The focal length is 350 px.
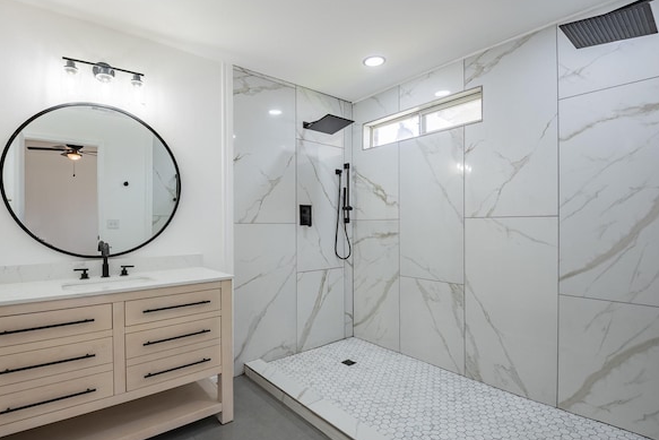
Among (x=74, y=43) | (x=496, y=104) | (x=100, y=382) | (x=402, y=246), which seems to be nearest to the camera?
(x=100, y=382)

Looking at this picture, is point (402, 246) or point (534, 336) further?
point (402, 246)

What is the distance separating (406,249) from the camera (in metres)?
3.13

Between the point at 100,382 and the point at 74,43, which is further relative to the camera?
the point at 74,43

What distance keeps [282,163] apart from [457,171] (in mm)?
1471

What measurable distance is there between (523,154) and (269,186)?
1.95 meters

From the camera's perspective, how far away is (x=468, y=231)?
2694mm

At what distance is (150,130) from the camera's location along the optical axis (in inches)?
93.3

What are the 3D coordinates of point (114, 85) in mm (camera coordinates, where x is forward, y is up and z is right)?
(2260, 880, -1407)

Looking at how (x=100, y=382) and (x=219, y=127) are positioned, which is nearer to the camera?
(x=100, y=382)

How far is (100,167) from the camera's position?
2202 mm

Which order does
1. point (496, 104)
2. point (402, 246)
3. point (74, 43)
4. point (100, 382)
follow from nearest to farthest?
point (100, 382) < point (74, 43) < point (496, 104) < point (402, 246)

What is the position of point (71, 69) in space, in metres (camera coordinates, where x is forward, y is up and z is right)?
(2.05, 0.89, -1.54)

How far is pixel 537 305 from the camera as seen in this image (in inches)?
91.8

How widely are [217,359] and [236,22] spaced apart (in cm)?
211

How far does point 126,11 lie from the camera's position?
2.09 meters

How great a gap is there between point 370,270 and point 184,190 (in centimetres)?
188

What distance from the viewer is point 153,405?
6.82 ft

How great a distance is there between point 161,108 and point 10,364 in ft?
5.68

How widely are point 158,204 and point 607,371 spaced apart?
300 cm

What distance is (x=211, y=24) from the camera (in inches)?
88.2

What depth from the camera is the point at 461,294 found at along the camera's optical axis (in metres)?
2.73

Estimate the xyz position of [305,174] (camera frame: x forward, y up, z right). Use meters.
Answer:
(3.28, 0.42, -0.23)
